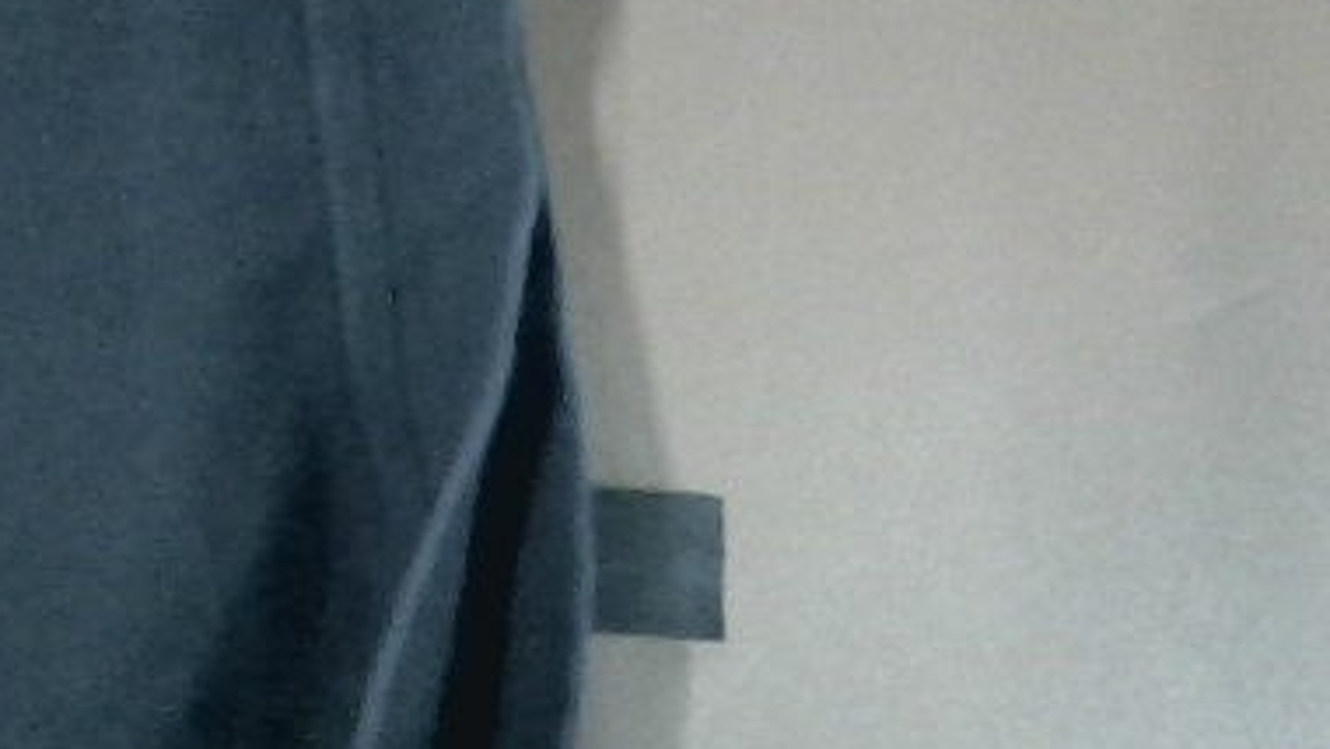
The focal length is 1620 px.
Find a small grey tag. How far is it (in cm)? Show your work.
Position in the image: (659, 540)
Endpoints: (658, 491), (658, 635)
Size in the image = 635 - 491 = 144 px
Actual size ≈ 1.6 cm
Depth = focal length · actual size / size in the image = 1620 · 1.6 / 144 = 18.0 cm
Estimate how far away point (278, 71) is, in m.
0.18
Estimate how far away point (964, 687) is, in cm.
17.7
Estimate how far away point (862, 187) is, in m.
0.18
